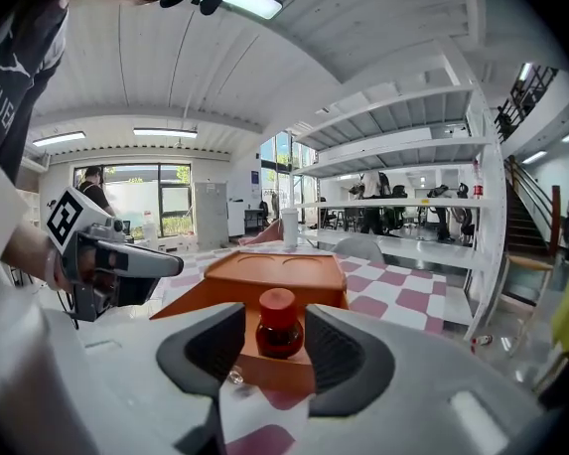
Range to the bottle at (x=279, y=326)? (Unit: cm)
11 centimeters
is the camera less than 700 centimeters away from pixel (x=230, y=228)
yes
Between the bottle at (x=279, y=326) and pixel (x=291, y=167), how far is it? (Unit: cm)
187 centimeters
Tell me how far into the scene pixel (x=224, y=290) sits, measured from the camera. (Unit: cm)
24 centimeters
